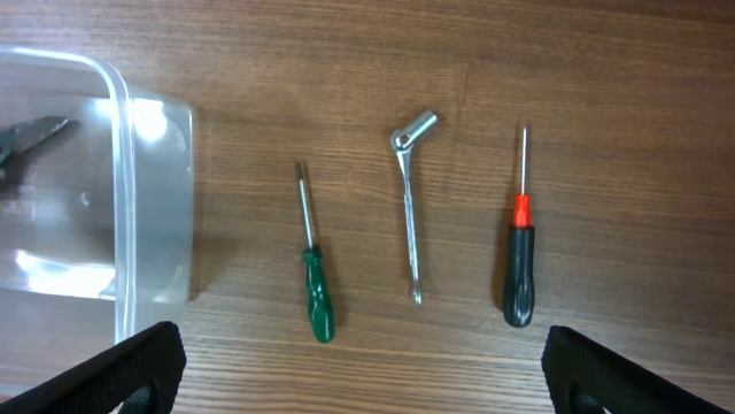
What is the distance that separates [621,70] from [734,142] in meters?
0.098

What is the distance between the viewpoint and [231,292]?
0.293 meters

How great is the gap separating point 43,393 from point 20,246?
31.9 cm

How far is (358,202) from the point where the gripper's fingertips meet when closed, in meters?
0.188

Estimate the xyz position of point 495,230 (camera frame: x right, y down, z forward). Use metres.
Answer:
(0.099, 0.019, 0.280)

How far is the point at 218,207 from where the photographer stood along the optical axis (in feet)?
0.927

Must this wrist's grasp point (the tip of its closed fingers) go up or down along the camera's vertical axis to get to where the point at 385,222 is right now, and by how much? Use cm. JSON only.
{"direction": "up", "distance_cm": 2.2}

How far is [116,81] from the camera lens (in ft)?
0.599

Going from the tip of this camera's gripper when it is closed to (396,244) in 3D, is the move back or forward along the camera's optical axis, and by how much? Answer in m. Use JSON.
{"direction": "forward", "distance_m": 0.189}

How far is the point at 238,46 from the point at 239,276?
6.72 inches

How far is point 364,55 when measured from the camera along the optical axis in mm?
263

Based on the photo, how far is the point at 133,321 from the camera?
20.1 cm

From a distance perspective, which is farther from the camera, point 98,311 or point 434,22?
point 98,311

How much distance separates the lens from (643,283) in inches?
11.16

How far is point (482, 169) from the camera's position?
27.3 centimetres

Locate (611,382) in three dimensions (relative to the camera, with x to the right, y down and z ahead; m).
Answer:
(0.047, 0.034, 0.070)

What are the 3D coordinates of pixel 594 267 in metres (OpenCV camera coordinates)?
(0.176, 0.047, 0.282)

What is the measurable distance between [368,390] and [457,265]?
12.7 cm

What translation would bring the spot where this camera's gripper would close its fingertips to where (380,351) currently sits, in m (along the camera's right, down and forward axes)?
(0.013, 0.082, 0.203)

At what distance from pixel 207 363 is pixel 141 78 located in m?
0.227

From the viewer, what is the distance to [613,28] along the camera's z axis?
10.09 inches

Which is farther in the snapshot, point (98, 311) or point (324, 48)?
point (98, 311)

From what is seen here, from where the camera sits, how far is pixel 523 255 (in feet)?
0.873

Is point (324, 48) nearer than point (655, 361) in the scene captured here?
Yes

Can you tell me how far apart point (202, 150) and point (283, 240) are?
0.090 meters
